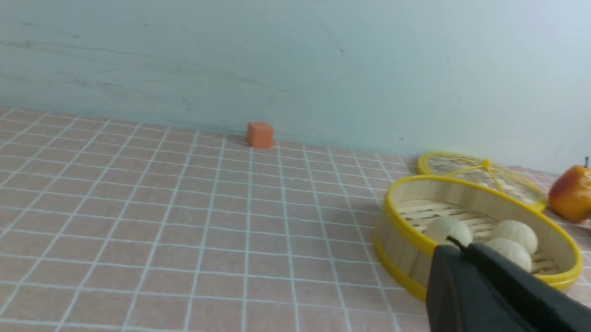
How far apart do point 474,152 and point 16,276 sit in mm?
801

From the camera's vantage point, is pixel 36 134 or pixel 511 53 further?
pixel 511 53

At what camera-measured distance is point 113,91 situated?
0.723 meters

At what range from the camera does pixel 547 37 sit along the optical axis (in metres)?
0.757

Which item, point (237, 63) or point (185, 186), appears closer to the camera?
point (185, 186)

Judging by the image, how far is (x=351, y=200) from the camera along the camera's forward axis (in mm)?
642

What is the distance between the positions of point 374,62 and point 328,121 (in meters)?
0.138

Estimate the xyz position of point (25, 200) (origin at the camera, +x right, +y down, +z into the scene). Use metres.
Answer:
(-0.312, 0.033, 0.479)

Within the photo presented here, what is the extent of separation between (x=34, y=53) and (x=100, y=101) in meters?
0.121

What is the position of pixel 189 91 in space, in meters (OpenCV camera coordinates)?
(-0.193, -0.141, 0.741)

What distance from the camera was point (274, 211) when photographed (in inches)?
22.22

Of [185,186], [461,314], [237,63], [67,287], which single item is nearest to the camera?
[461,314]

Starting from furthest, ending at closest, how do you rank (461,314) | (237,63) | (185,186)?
(237,63) > (185,186) > (461,314)

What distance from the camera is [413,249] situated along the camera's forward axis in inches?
17.59

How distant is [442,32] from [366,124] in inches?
8.29

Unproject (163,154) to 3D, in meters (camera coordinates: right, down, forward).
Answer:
(-0.213, -0.026, 0.659)

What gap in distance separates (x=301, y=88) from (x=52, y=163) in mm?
416

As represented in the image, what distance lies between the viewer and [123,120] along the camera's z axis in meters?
0.754

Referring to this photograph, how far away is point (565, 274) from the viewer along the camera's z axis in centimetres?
41.6

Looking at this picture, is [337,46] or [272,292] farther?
[337,46]

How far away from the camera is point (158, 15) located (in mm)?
673

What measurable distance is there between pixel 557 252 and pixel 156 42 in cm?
65.5

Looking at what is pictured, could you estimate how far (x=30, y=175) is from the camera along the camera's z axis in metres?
0.528
